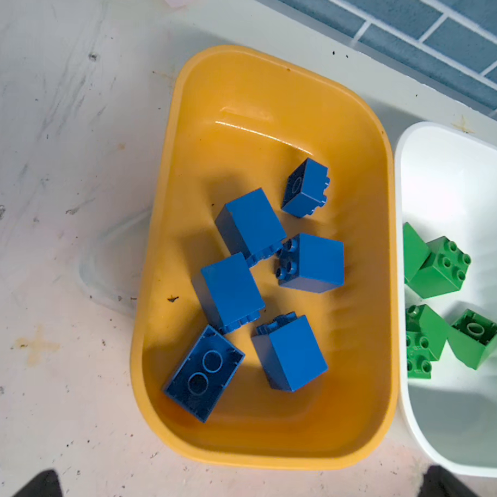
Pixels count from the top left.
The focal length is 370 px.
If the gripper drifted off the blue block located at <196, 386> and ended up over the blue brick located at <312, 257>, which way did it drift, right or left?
right
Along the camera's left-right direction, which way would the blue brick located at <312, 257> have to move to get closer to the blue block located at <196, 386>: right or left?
left
